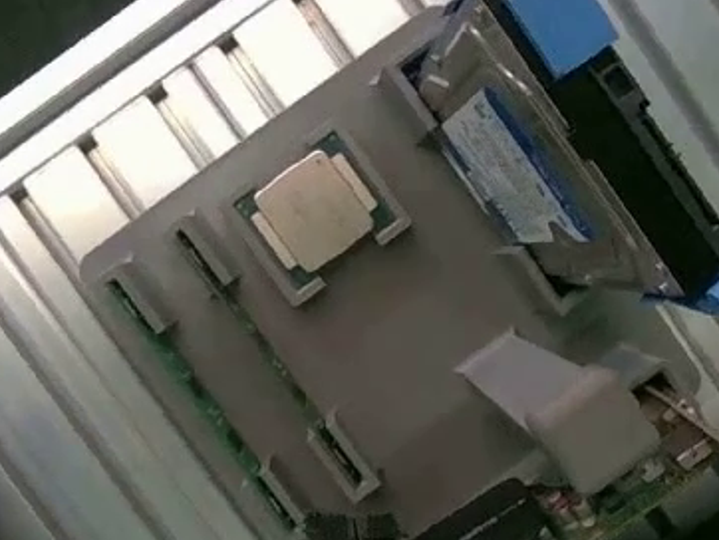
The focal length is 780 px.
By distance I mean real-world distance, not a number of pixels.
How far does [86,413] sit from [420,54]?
22.2 centimetres

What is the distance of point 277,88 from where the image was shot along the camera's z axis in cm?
36.2

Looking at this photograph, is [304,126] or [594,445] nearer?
[594,445]

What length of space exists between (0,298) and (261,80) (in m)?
0.160

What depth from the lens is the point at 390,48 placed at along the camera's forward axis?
1.181 ft

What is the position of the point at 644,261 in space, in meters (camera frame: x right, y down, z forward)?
(0.080, -0.002, 0.224)

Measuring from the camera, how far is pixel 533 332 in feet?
1.202

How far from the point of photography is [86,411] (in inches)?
14.23

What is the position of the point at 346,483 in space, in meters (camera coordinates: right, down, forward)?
(-0.006, 0.093, 0.338)

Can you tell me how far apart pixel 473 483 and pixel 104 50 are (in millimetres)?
264

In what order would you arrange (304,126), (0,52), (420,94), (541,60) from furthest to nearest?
(0,52) > (304,126) > (420,94) > (541,60)

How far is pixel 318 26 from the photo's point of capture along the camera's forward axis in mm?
369

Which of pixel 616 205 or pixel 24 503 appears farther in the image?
pixel 24 503

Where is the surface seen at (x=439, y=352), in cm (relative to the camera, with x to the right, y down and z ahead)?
(3.7, 3.8, 36.4)

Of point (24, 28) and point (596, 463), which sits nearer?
point (596, 463)

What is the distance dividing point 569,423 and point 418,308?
0.142 metres

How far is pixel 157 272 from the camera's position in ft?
1.166

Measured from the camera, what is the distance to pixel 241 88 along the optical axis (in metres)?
0.362

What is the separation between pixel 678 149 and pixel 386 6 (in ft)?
0.497

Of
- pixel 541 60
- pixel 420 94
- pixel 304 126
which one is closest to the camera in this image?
pixel 541 60

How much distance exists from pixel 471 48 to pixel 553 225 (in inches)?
2.89

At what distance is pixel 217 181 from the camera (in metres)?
0.356

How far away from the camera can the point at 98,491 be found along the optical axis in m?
0.361
